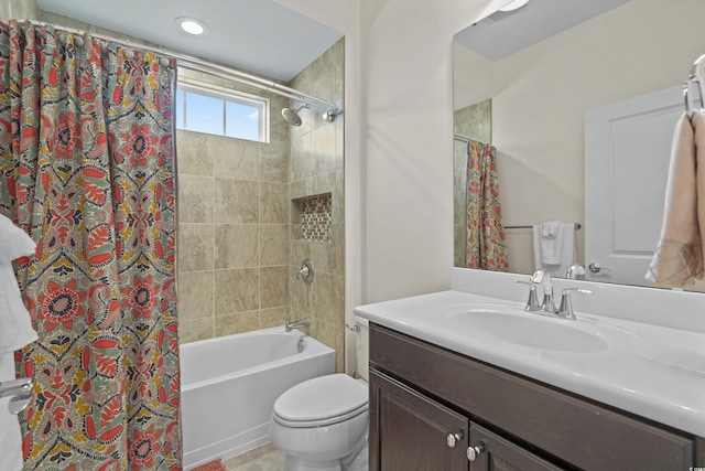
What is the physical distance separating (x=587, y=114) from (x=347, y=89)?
131 cm

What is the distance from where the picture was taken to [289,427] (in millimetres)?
1268

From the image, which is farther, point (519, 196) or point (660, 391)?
point (519, 196)

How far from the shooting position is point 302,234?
2537 millimetres

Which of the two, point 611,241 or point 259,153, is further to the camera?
point 259,153

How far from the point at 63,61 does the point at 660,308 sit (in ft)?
7.07

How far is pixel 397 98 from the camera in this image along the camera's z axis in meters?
1.62

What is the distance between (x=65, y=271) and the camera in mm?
1092

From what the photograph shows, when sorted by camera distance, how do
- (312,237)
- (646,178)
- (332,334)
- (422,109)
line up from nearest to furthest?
1. (646,178)
2. (422,109)
3. (332,334)
4. (312,237)

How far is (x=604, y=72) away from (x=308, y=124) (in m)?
1.78

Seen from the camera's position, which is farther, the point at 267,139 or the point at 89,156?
the point at 267,139

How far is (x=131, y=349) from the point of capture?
1219mm

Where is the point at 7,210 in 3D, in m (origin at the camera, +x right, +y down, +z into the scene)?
(-1.23, -0.09, 1.07)

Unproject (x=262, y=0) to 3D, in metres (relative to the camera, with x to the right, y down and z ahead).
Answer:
(-0.49, -1.29, 1.65)

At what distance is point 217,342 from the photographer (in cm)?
221

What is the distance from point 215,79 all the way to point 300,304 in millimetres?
1885

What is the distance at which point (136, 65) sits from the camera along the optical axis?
4.07ft

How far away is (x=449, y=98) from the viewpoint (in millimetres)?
1424

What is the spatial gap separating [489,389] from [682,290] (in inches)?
24.9

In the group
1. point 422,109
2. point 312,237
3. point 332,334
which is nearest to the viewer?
point 422,109

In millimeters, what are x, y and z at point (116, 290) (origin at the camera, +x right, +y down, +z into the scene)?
(-883, 206, 1120)

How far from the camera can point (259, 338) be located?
2.36m

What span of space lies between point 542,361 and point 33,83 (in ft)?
5.87
